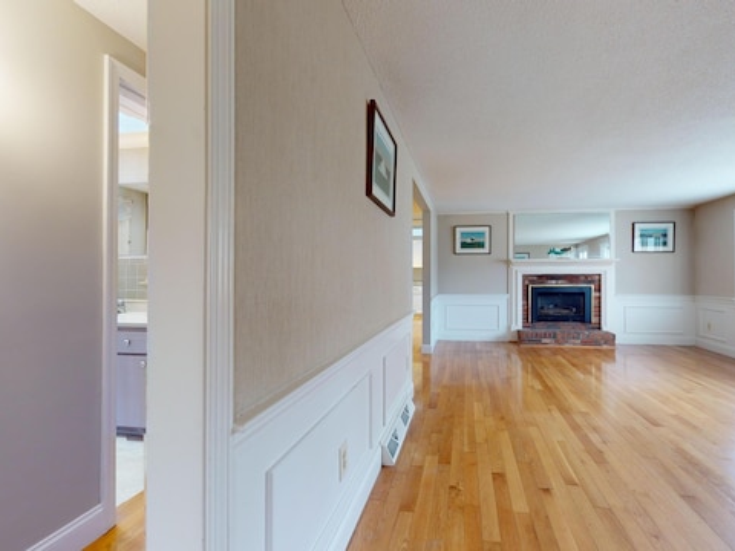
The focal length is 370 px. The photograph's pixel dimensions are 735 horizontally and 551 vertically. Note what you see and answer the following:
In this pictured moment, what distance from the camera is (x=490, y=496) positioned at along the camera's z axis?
1699mm

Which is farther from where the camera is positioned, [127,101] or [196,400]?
[127,101]

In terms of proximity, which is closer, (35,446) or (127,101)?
(35,446)

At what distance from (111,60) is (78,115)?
0.30 m

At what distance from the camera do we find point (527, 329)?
553 cm

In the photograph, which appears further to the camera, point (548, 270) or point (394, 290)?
point (548, 270)

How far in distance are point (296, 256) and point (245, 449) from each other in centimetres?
51

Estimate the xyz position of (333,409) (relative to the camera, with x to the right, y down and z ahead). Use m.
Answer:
(-0.11, 0.48, 1.34)

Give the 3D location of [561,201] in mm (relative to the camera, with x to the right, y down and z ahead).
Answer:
(2859, -1086, 4996)

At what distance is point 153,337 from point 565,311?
20.0 feet

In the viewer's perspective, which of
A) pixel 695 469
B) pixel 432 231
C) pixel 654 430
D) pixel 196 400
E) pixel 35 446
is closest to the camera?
pixel 196 400

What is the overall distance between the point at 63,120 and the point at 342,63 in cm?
109

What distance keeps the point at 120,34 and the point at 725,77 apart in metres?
2.97

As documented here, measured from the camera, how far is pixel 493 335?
577cm

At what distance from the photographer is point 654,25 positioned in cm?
139

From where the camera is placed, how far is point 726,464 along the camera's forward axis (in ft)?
5.95

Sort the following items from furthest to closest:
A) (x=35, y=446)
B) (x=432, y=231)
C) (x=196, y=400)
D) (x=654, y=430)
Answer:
(x=432, y=231)
(x=654, y=430)
(x=35, y=446)
(x=196, y=400)

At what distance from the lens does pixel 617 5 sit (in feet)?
4.30

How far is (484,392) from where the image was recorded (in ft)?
10.6

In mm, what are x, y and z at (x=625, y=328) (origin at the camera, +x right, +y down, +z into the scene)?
(4109, 836, 5280)

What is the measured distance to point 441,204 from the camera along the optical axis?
5.29m

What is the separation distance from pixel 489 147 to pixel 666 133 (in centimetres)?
130

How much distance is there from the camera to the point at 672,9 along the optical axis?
51.4 inches
